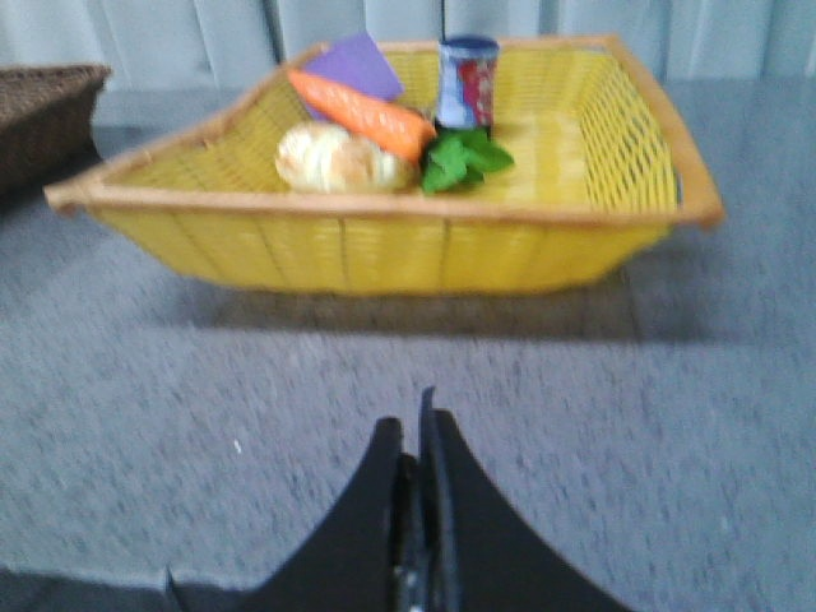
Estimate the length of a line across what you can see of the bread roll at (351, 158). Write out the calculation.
Actual size: about 8.6 cm
Edges: (277, 154), (406, 161)
Apparent size = sqrt((406 - 277)^2 + (161 - 154)^2) = 129 px
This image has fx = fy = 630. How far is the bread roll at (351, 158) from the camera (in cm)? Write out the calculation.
Distance from the camera = focal length * actual size / apparent size = 630 * 8.6 / 129 = 42.0 cm
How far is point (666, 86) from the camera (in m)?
0.665
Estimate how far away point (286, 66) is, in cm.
53.7
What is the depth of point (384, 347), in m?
0.307
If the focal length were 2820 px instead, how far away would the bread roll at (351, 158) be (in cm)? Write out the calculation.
Distance from the camera = focal length * actual size / apparent size = 2820 * 8.6 / 129 = 188.0 cm
